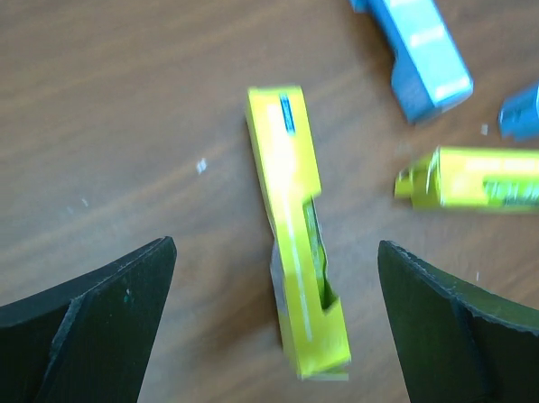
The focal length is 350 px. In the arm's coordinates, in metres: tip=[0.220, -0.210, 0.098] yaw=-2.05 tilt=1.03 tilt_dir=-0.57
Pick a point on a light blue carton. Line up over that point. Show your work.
Light blue carton: at (432, 80)
Spot straight below the gripper: (261, 249)
Error right in the picture ~ 0.104 m
Error up in the picture ~ 0.106 m
Picture right, in the arm's axes = (cos(yaw), sin(yaw)) = (cos(-2.05), sin(-2.05)) = (-0.461, -0.887)
Picture up, in the arm's axes = (-sin(yaw), cos(yaw)) = (0.887, -0.461)
Move = error right * picture right + error up * picture up = 0.104 * (-0.461, -0.887) + 0.106 * (0.887, -0.461) = (0.046, -0.141) m
New position = tip + move = (0.220, -0.210) + (0.046, -0.141) = (0.266, -0.351) m
Length of the move = sqrt(0.046**2 + (-0.141)**2) = 0.148 m
Lined up before moving (within 0.02 m)? 0.148 >= 0.02, so no
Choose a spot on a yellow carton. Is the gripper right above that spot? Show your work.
Yellow carton: at (506, 179)
Spot straight below the gripper: (261, 249)
Error right in the picture ~ 0.157 m
Error up in the picture ~ 0.044 m
Picture right, in the arm's axes = (cos(yaw), sin(yaw)) = (cos(-2.05), sin(-2.05)) = (-0.461, -0.887)
Picture up, in the arm's axes = (-sin(yaw), cos(yaw)) = (0.887, -0.461)
Move = error right * picture right + error up * picture up = 0.157 * (-0.461, -0.887) + 0.044 * (0.887, -0.461) = (-0.033, -0.160) m
New position = tip + move = (0.220, -0.210) + (-0.033, -0.160) = (0.187, -0.370) m
Length of the move = sqrt((-0.033)**2 + (-0.160)**2) = 0.163 m
Lined up (within 0.02 m)? 0.163 >= 0.02, so no
